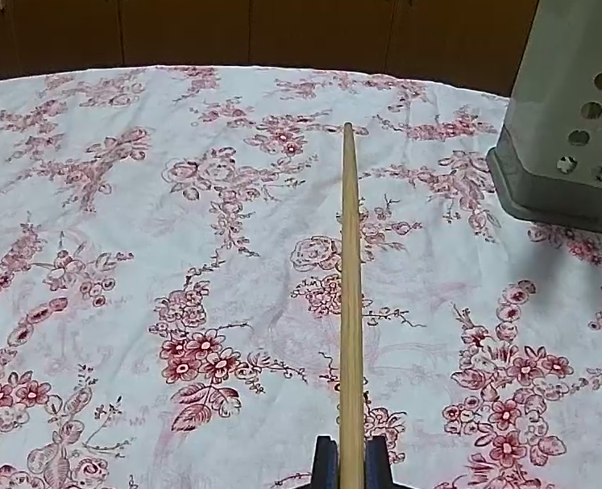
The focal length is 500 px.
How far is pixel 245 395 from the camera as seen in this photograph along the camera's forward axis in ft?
0.454

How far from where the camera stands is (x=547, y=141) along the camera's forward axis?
0.188m

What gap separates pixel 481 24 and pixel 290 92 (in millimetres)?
1157

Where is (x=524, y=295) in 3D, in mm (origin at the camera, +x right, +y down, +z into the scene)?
(84, 17, 174)

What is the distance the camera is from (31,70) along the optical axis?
136.8 centimetres

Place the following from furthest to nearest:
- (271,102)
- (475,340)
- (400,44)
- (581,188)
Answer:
(400,44) → (271,102) → (581,188) → (475,340)

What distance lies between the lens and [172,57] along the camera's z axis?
4.430 feet

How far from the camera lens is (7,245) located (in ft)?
0.604

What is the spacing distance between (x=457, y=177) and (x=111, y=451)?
188mm

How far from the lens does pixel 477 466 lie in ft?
0.401

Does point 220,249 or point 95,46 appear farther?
point 95,46

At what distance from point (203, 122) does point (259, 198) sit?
7.6cm

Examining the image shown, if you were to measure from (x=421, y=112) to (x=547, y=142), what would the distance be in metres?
0.103

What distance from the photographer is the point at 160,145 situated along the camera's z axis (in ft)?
0.787

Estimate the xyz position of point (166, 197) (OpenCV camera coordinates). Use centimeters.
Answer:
(-5.7, -2.1, 20.8)

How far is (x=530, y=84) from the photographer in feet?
0.647
